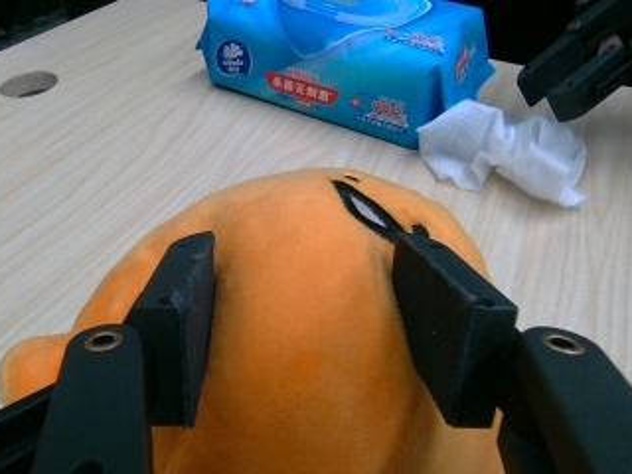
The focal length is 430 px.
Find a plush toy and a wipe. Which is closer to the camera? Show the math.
Plush toy: pixel (316, 405), depth ~ 8.3 cm
Wipe: pixel (474, 143), depth ~ 27.1 cm
Compare the depths: 8.3 < 27.1
Answer: plush toy
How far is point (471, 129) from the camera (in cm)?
26.9
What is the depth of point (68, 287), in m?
0.225
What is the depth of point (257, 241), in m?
0.106
